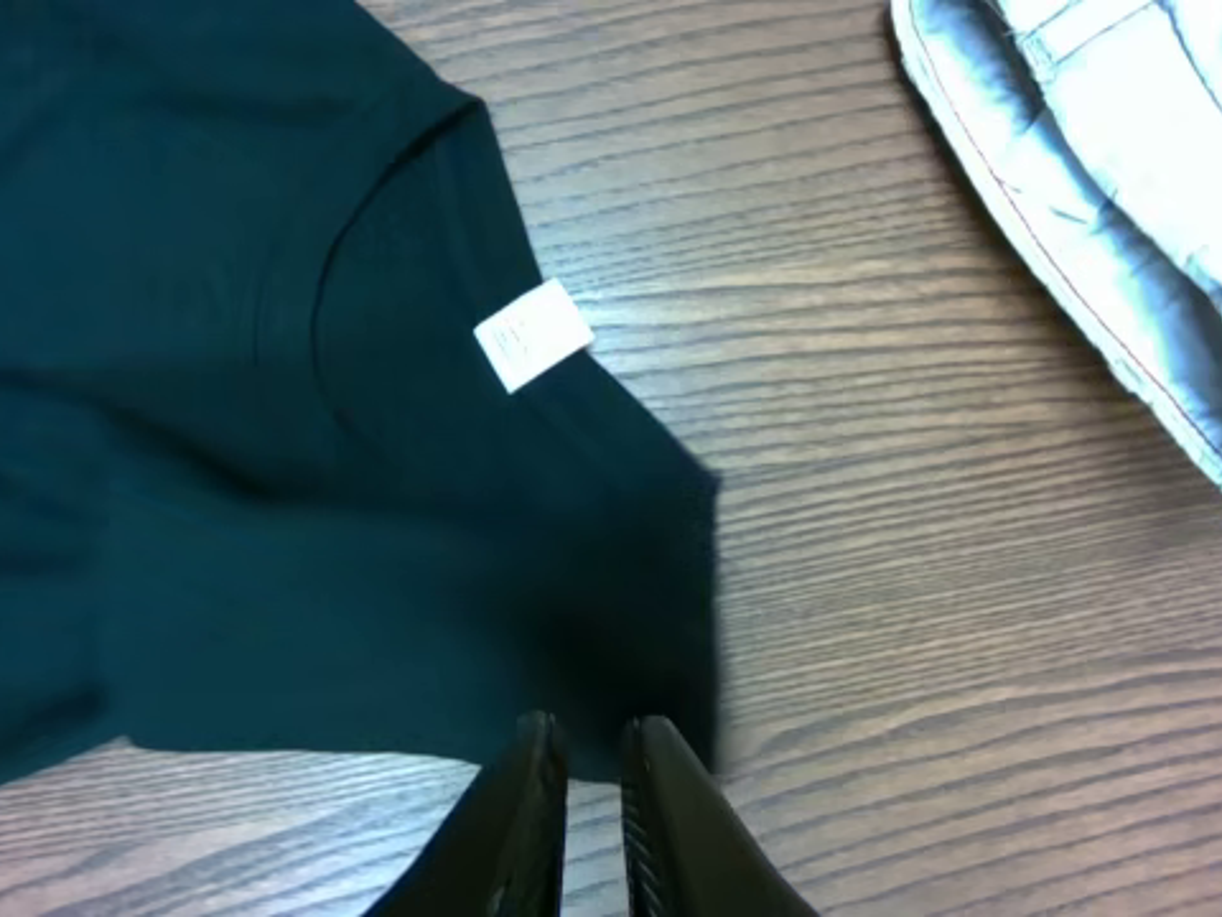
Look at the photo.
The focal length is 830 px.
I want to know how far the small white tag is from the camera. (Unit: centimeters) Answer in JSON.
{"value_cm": 29.8}

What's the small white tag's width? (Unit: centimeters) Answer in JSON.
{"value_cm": 3.5}

